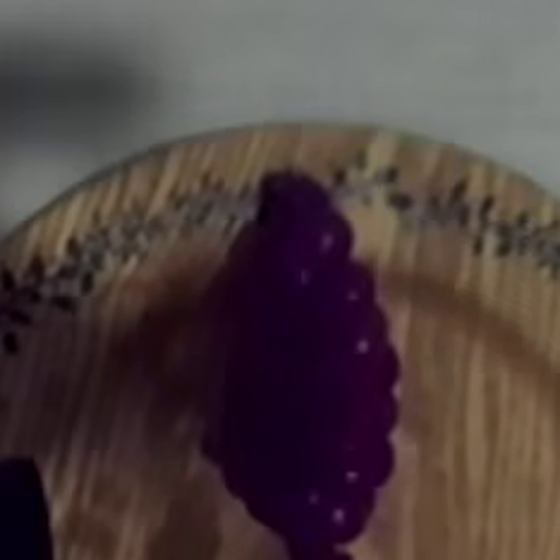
the grapes observed depth	34.3 cm.
the grapes at x=307, y=372 → the board at x=520, y=410 length	8.9 cm.
the grapes longest visible dimension	14.3 cm.
object width the grapes	7.1 cm.
the board distance from viewpoint	36.2 cm.
